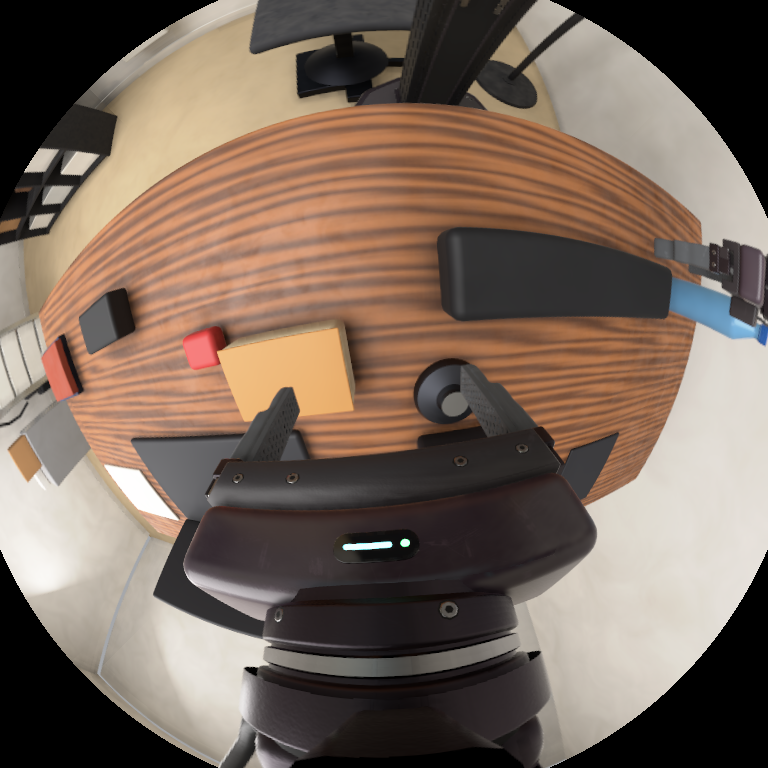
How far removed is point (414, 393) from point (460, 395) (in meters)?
0.06

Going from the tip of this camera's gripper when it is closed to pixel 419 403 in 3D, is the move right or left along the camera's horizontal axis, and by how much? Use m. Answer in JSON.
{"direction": "right", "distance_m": 0.052}

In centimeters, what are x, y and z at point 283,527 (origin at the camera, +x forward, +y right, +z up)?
(5.3, -2.5, -3.6)

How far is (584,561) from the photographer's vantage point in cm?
87.9

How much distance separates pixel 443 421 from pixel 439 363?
0.09 meters

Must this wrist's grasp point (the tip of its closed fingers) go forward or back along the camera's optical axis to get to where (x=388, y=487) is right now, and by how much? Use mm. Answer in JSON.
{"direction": "back", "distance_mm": 100}

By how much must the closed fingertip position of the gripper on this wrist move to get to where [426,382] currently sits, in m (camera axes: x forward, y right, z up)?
(0.155, 0.059, 0.005)

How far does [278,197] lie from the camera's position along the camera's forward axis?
218mm

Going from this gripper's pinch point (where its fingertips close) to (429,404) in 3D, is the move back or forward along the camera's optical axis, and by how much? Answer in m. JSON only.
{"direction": "forward", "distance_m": 0.168}

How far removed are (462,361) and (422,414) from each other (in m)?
0.09

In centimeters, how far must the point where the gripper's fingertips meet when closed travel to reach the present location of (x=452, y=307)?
13.3

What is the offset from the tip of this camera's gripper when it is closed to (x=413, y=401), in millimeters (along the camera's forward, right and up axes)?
(185, 45, -21)

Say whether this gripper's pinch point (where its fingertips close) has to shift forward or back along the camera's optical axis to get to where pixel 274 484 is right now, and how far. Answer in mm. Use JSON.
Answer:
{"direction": "back", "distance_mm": 96}

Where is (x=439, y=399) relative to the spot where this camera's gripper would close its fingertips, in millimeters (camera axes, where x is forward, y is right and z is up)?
(157, 76, -17)

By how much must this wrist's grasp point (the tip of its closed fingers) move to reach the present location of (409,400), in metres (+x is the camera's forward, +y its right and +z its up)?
(0.184, 0.040, -0.020)

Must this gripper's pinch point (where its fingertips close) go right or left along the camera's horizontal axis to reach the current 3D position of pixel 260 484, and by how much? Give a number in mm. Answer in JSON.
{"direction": "left", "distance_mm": 34}

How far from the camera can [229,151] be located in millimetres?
176

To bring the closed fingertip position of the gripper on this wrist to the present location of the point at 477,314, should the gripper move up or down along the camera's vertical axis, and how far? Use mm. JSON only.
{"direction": "up", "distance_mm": 74}

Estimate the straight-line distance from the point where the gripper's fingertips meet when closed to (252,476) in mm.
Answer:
104

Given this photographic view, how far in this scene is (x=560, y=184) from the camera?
207 mm
